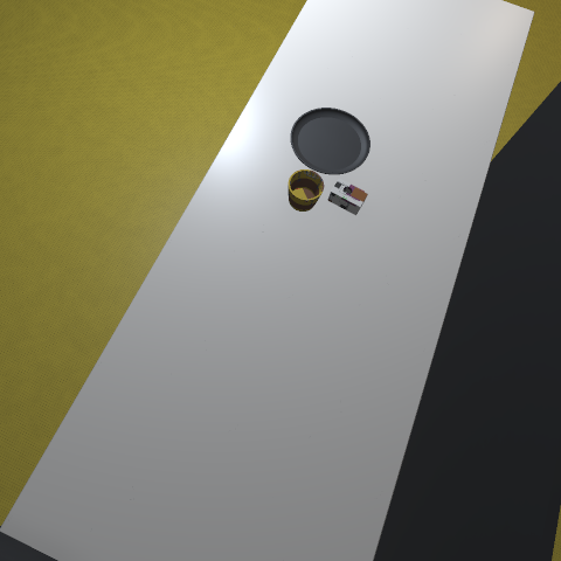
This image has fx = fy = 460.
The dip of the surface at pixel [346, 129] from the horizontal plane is 2°.
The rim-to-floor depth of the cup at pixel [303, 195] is 6.0 cm.
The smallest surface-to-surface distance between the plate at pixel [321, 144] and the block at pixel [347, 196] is 2.6 cm.
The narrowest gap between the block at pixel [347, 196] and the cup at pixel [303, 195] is 2.4 cm.
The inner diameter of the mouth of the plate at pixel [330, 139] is 19.6 cm.
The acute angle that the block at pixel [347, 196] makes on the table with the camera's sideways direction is 30°.
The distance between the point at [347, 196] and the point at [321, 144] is 18.3 cm.
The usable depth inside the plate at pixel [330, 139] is 1.3 cm.
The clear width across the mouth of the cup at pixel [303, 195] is 7.4 cm.
